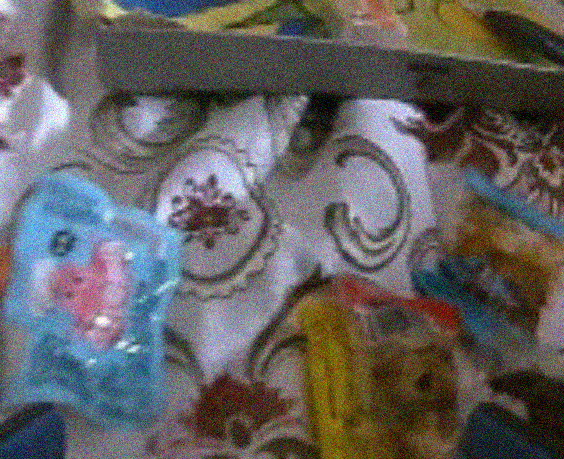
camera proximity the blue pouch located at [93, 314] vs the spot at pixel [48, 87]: the blue pouch located at [93, 314]
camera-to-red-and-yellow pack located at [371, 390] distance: 8.1 inches
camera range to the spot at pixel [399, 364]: 8.4 inches
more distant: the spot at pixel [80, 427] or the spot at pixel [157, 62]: the spot at pixel [157, 62]
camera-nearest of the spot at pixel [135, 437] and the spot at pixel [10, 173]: the spot at pixel [135, 437]
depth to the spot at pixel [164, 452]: 7.7 inches
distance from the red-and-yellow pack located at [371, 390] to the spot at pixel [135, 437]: 3.2 inches
